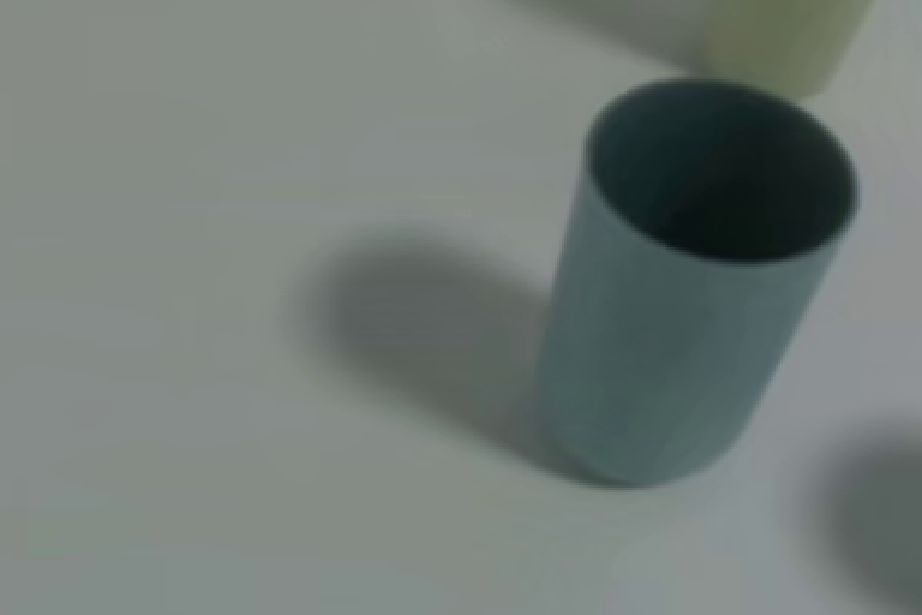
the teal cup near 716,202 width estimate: 2.4 inches
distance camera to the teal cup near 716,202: 15.9 inches
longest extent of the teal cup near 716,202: 4.2 inches
